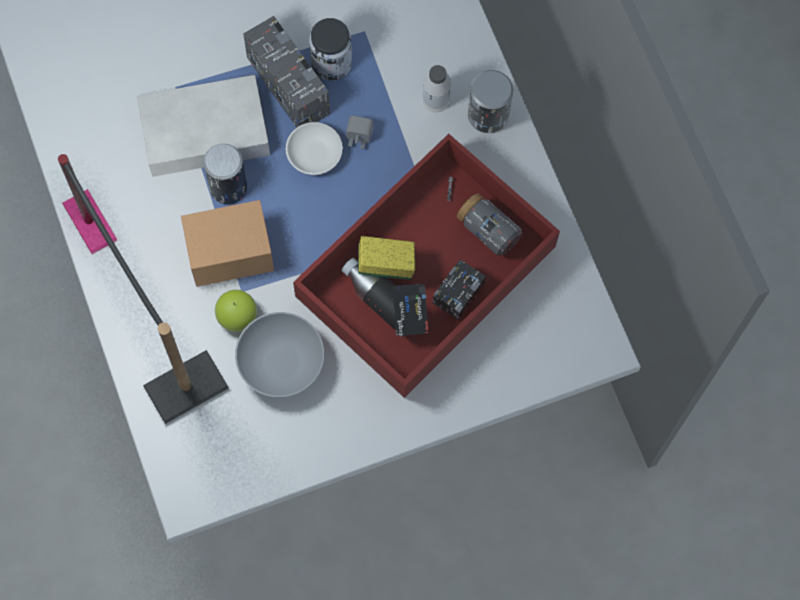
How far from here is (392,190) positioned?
2.972m

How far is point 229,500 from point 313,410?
20.5 centimetres

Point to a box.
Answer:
[459, 289]

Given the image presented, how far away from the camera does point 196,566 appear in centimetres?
378.7

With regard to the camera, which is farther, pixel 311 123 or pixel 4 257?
pixel 4 257

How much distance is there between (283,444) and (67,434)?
1.119 m

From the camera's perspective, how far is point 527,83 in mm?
3729

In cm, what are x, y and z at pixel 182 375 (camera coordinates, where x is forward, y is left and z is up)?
(283.2, 35.4, -12.3)

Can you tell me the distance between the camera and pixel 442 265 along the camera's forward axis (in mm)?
3006

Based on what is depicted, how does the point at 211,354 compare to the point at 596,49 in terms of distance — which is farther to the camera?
the point at 596,49

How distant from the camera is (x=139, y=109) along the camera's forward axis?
303.7 cm

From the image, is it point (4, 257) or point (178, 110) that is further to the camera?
point (4, 257)

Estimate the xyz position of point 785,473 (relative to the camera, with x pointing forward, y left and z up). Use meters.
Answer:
(3.871, -0.856, -0.385)

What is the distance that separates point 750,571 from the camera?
12.464 ft

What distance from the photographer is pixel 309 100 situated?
300.3cm

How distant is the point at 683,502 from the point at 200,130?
1.473m

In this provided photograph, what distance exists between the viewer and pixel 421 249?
3.015 m

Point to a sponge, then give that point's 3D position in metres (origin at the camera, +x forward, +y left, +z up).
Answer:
[386, 258], at (2.927, 0.023, 0.070)

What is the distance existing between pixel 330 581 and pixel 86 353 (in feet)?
2.491
